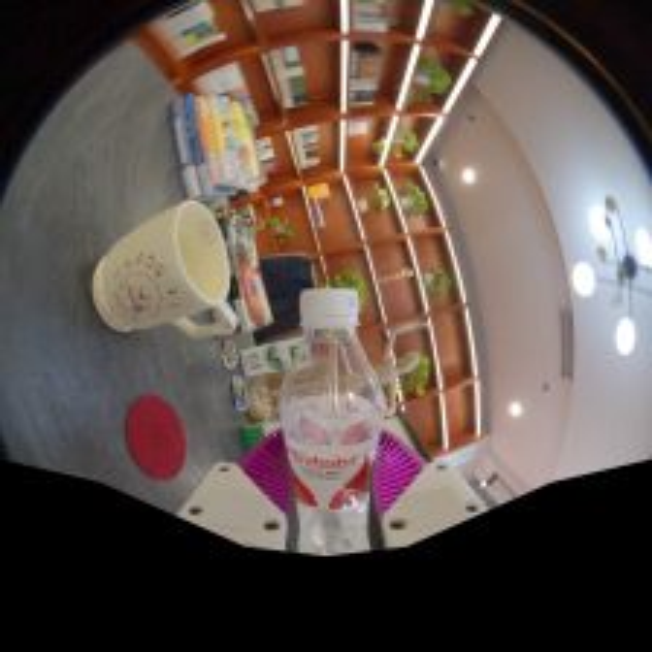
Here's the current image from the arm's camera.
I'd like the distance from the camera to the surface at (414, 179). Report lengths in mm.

about 2338 mm

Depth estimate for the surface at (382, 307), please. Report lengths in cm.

about 235.7 cm

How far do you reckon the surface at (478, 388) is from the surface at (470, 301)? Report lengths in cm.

about 93.0 cm

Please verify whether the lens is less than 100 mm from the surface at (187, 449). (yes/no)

no

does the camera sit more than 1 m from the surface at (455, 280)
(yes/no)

yes

